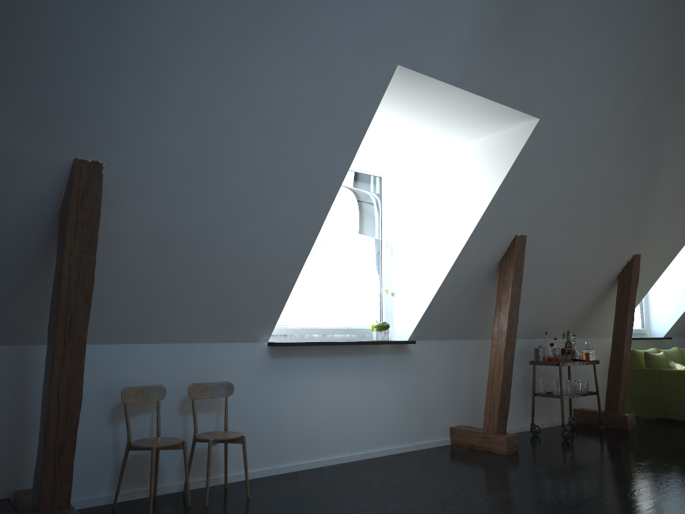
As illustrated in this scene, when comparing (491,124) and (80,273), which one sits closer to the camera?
(80,273)

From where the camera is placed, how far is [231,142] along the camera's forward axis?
3252 millimetres

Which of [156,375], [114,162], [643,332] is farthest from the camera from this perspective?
[643,332]

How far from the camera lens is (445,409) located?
5477 mm

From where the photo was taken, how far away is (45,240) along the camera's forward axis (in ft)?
10.1

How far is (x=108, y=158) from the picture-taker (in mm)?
2971

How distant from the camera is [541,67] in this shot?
160 inches

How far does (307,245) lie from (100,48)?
1794mm

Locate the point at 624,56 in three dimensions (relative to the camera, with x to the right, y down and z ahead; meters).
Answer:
(2.10, -1.49, 4.41)

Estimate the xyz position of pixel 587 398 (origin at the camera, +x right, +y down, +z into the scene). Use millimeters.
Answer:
(2891, 1668, 6995)

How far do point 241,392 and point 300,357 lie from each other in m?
0.55

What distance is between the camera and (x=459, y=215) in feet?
16.1

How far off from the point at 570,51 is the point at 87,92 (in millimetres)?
3142

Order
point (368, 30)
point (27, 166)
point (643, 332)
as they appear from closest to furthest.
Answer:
point (27, 166) < point (368, 30) < point (643, 332)

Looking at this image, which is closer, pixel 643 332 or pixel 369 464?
pixel 369 464

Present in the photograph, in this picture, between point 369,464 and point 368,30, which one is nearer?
point 368,30

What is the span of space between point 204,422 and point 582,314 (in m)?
4.52

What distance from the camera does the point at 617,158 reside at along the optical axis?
516 centimetres

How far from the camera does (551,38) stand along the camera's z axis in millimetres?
3947

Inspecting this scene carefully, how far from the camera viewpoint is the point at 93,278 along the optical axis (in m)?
2.97

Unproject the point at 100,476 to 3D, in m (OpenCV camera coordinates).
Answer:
(-1.45, 1.32, 3.56)

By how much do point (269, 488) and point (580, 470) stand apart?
2.32 meters

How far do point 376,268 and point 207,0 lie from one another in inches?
753
